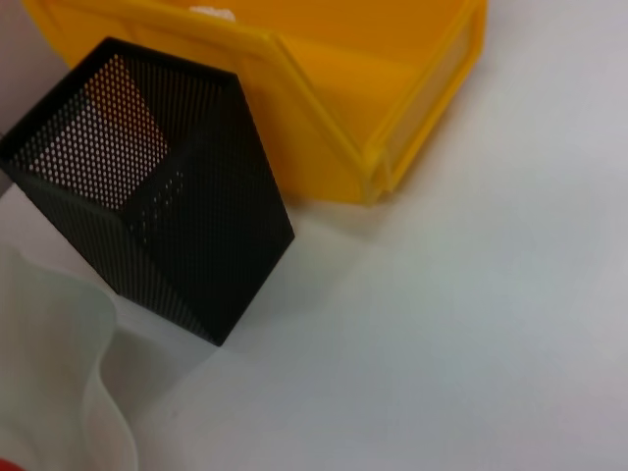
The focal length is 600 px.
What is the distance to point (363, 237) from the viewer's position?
0.30 metres

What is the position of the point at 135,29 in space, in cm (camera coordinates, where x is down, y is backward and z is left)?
(-9.3, -26.8, 7.6)

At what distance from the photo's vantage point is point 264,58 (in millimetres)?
231

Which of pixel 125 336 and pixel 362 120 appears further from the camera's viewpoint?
pixel 362 120

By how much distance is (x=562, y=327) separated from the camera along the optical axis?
10.22 inches

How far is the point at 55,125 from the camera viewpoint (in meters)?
0.25

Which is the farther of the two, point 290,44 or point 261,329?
point 290,44

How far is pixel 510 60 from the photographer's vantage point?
1.174 feet

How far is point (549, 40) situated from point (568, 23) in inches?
0.75

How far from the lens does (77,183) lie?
10.49 inches

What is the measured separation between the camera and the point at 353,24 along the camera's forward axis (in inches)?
14.26

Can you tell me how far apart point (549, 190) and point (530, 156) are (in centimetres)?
2.4

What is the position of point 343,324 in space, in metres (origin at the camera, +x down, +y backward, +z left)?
(0.040, -0.280, -0.017)

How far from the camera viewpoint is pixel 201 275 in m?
0.25

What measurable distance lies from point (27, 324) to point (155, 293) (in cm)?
6.3

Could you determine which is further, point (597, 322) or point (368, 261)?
point (368, 261)

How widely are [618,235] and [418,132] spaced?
4.10 inches

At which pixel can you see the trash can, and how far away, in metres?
[344,89], 0.365 metres

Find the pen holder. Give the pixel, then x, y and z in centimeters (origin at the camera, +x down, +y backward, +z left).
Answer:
[167,225], at (-0.5, -22.0, 5.1)
